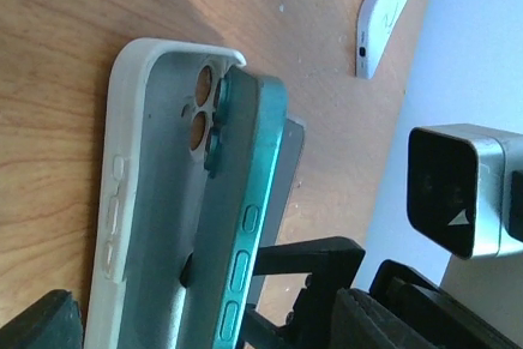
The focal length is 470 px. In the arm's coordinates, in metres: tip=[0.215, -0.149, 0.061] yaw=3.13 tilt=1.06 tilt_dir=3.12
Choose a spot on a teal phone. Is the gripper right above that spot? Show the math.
Teal phone: pixel (245, 217)
Spot straight below the gripper: (19, 238)
Offset right in the image ≈ 0.026 m
Offset up in the image ≈ 0.007 m
Image right, in the arm's axes = (cos(yaw), sin(yaw)) = (cos(3.13), sin(3.13)) = (-1.000, 0.012)
Image up, in the arm's axes = (-sin(yaw), cos(yaw)) = (-0.012, -1.000)
Move = offset right × image right + offset up × image up = 0.026 × (-1.000, 0.012) + 0.007 × (-0.012, -1.000) = (-0.026, -0.007) m
Target = tip + move = (0.215, -0.149) + (-0.026, -0.007) = (0.189, -0.156) m
Distance to move = √((-0.026)² + (-0.007)²) = 0.027 m
Lined up (within 0.02 m)? 0.027 ≥ 0.02, so no
